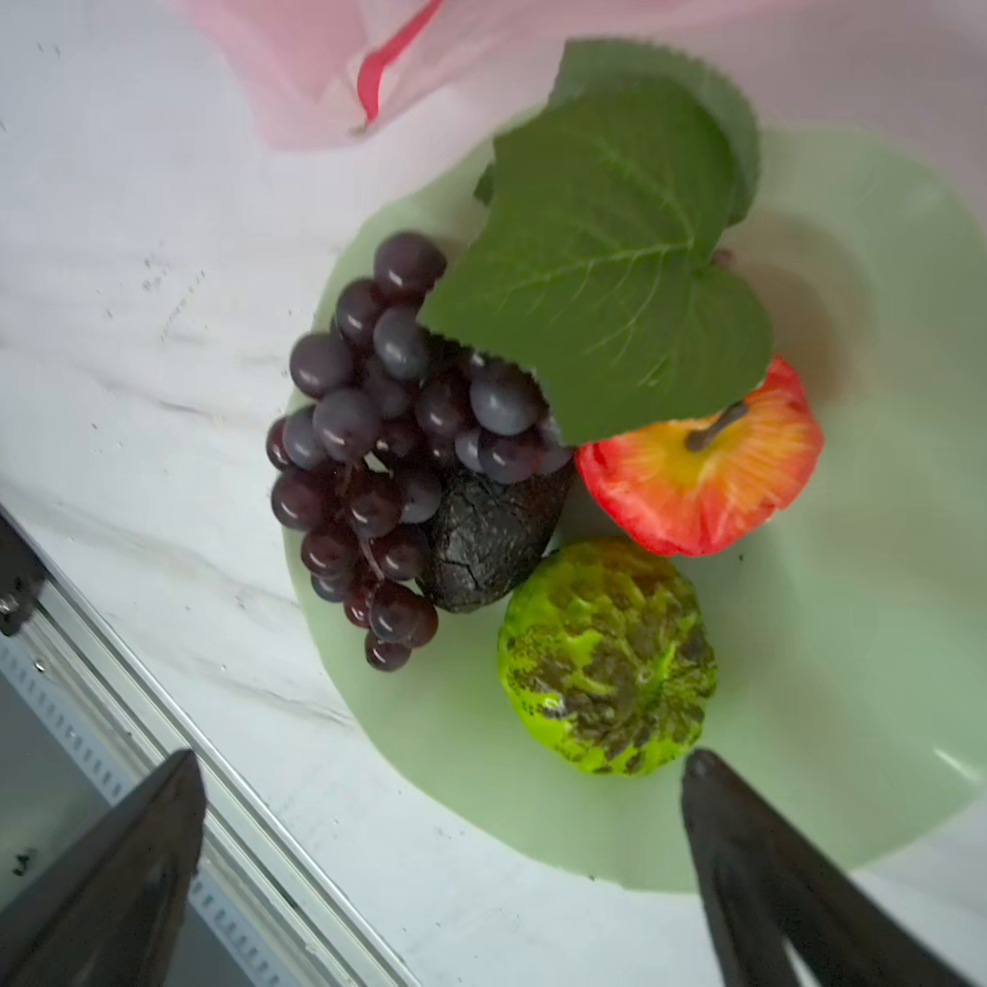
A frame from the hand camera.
Which side of the red apple at 703,486 do I nudge, left or right, so it ends up closer to the middle of the image?
[A] left
[B] right
Answer: B
If a detector's box for the dark brown fruit at 489,538 landed squarely on the red apple at 703,486, is the box displaced to the left or right of where it belongs?
[A] left
[B] right
Answer: B
